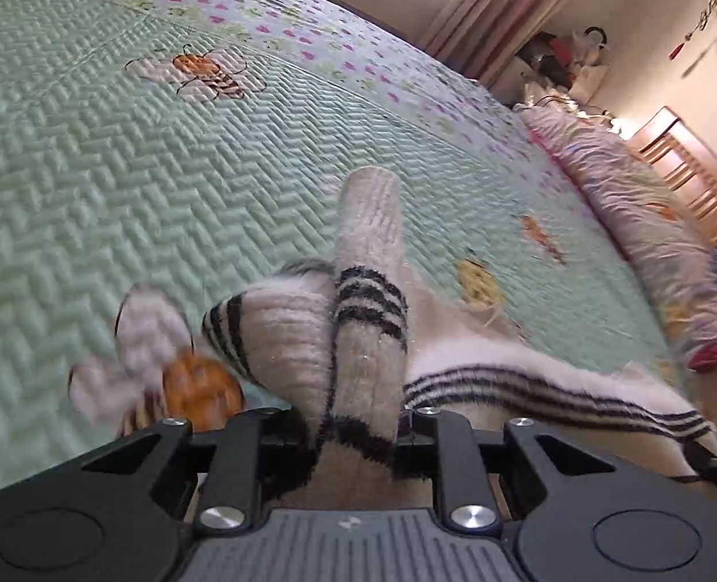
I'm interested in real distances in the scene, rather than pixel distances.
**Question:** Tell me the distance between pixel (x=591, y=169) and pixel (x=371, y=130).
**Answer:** 0.917 meters

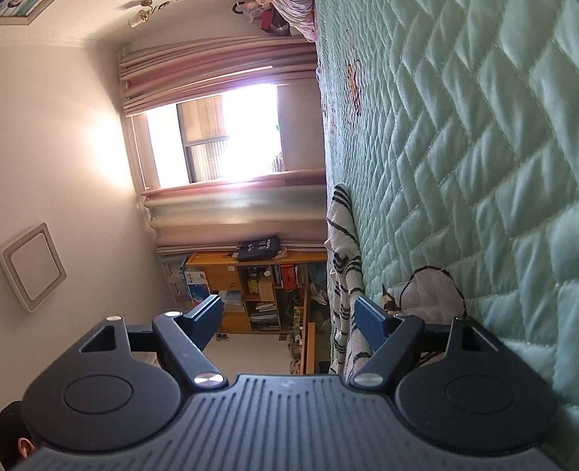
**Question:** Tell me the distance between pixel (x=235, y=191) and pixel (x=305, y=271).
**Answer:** 1.038 meters

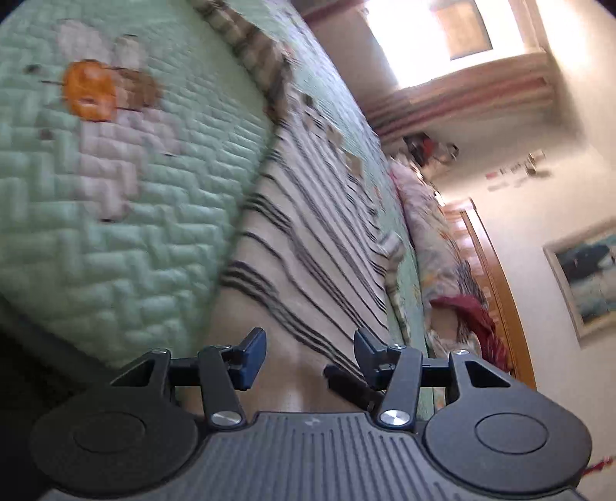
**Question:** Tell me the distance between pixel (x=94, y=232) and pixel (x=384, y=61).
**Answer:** 2.601 meters

